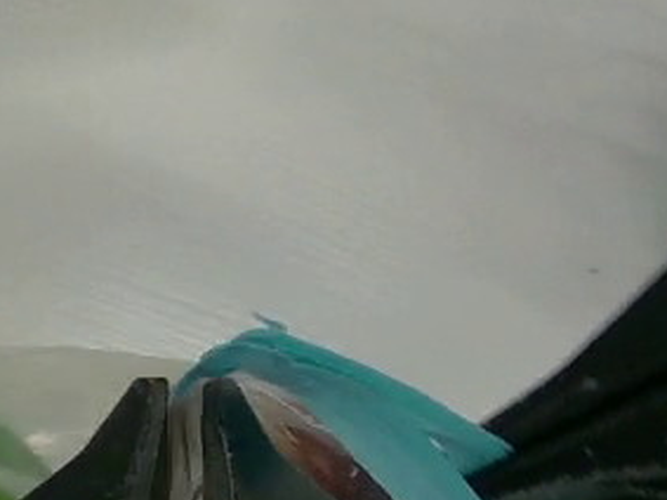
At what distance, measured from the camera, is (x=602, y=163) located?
487 mm

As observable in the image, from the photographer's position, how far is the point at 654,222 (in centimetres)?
48.6

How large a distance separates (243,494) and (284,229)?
31.2cm

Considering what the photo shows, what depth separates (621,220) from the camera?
18.86 inches

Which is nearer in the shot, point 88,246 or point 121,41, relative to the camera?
point 88,246

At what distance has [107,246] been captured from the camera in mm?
371

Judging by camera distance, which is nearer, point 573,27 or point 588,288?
point 588,288

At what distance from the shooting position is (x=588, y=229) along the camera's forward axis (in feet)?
1.539

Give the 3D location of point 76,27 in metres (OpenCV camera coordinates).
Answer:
(-0.115, -0.100, 0.402)

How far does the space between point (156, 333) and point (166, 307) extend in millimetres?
12

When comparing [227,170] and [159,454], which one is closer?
[159,454]

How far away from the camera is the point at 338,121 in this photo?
0.436 metres

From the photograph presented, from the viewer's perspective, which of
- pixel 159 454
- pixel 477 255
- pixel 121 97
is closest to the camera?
pixel 159 454

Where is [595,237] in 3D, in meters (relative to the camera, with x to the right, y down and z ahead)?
(0.123, -0.006, 0.469)

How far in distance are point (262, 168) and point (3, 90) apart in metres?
0.118

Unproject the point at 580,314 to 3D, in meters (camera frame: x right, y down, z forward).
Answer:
(0.112, 0.030, 0.450)

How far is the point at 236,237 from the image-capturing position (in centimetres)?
39.6

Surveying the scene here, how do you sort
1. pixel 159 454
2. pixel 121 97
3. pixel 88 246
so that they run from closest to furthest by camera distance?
1. pixel 159 454
2. pixel 88 246
3. pixel 121 97

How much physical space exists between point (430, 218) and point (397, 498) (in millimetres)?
287

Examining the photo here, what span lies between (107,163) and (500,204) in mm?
188

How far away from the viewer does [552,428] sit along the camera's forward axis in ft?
0.560

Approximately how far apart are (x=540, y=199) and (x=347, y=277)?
0.113 m

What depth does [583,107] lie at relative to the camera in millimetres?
496
